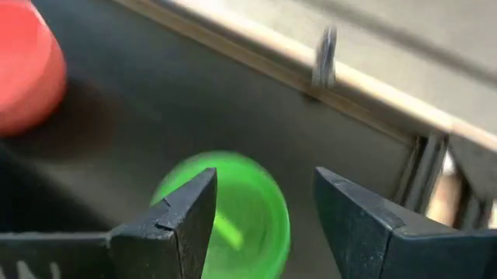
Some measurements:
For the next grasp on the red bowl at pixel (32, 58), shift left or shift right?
left

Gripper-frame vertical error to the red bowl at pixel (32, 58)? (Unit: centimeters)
4.5 up

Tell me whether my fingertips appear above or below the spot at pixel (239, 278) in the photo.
above

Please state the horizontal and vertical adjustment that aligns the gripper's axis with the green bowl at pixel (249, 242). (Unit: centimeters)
0.9 left; 10.7 down

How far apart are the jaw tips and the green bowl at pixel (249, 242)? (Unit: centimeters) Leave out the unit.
13.5

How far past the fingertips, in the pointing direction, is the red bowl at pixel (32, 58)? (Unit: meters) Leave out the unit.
0.154

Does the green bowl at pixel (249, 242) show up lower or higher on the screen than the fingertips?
lower

